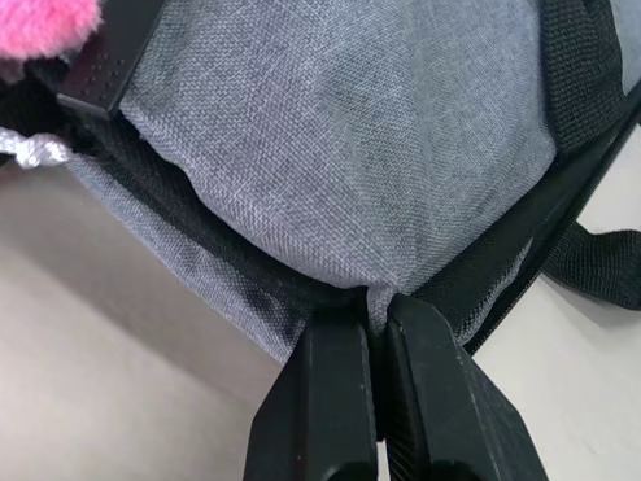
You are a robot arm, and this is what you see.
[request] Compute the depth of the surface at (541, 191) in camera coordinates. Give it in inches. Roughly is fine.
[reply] Roughly 6 inches
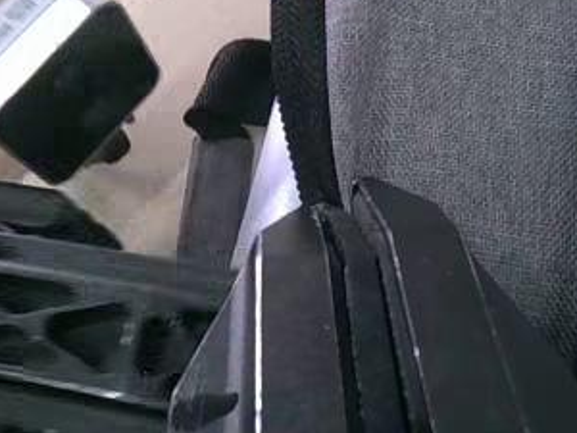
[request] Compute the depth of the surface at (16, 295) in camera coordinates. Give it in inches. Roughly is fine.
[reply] Roughly 5 inches
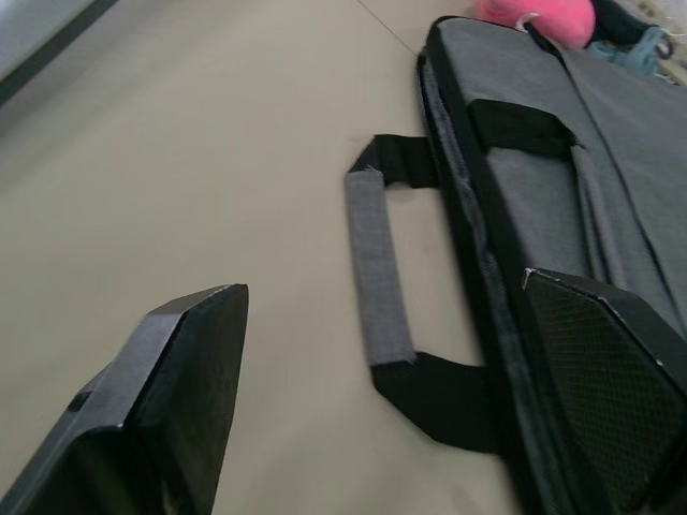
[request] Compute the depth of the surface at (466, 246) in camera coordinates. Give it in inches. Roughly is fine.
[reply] Roughly 8 inches
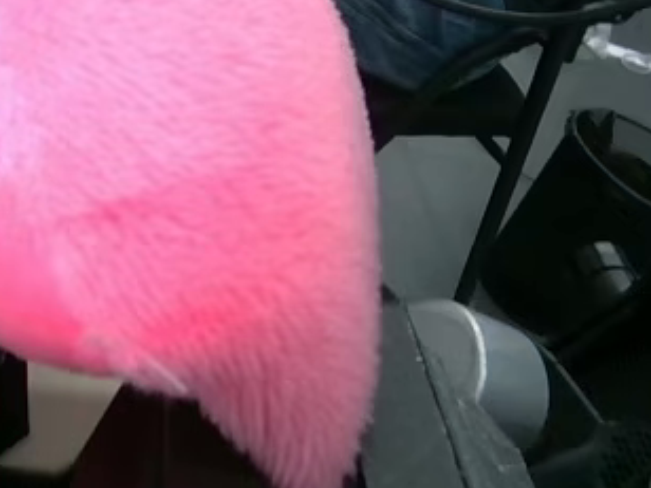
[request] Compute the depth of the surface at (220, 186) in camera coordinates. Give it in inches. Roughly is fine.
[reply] Roughly 2 inches
